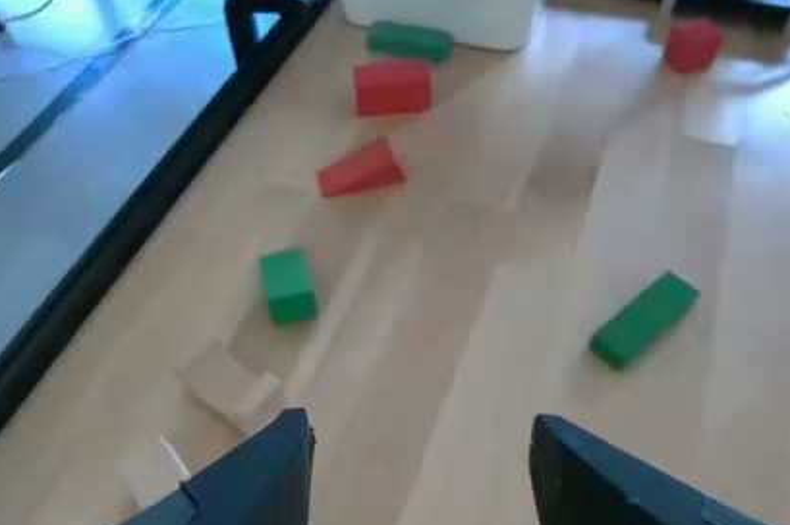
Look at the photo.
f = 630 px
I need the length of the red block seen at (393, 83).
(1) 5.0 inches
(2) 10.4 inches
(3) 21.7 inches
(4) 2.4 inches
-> (4)
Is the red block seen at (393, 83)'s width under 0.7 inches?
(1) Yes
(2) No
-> (2)
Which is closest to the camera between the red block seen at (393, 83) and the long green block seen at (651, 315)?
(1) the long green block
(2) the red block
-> (1)
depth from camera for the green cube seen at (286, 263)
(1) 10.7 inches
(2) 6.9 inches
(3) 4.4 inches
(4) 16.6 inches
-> (4)
